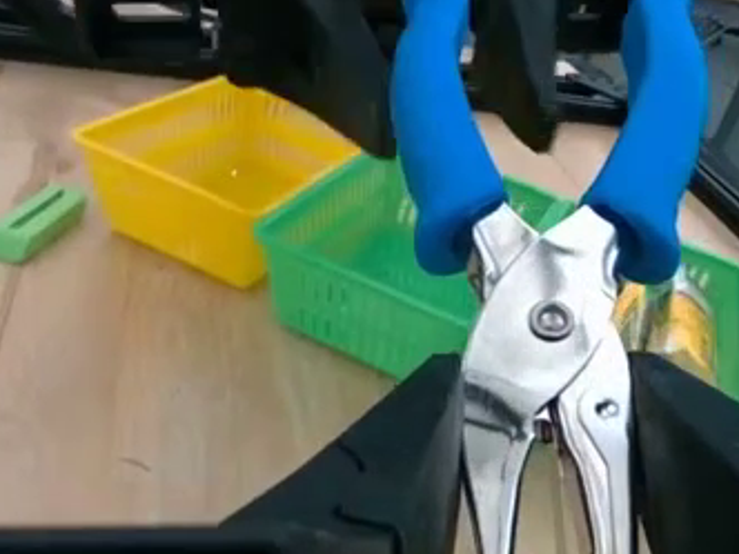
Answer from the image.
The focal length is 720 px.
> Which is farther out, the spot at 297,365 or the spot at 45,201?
spot at 45,201
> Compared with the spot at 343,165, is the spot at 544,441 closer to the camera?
Yes
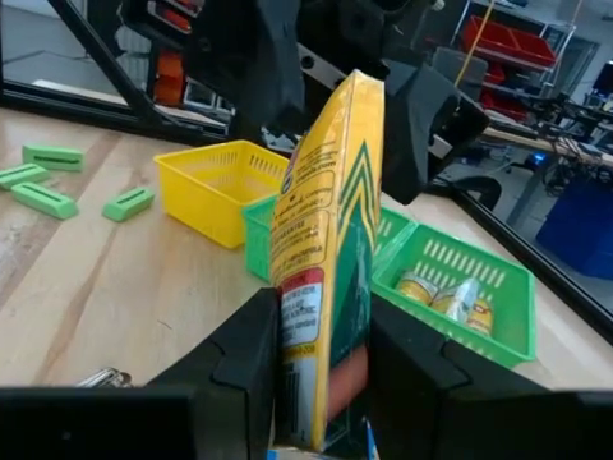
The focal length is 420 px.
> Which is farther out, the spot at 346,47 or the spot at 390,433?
spot at 346,47
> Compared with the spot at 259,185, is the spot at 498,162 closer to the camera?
No
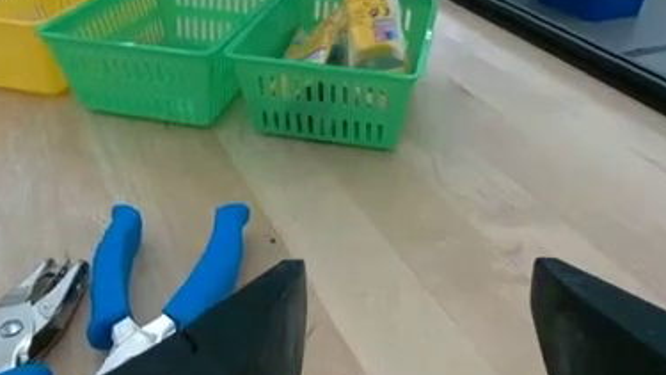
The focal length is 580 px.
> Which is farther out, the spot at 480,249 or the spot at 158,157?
spot at 158,157
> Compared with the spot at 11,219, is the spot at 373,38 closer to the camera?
No
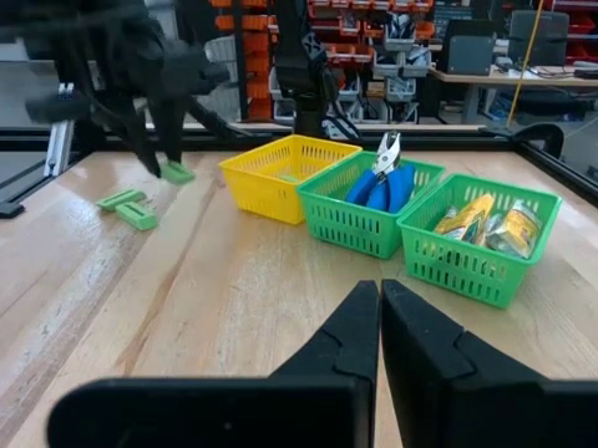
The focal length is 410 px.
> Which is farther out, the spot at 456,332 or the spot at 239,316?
spot at 239,316
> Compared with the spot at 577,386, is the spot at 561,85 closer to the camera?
No
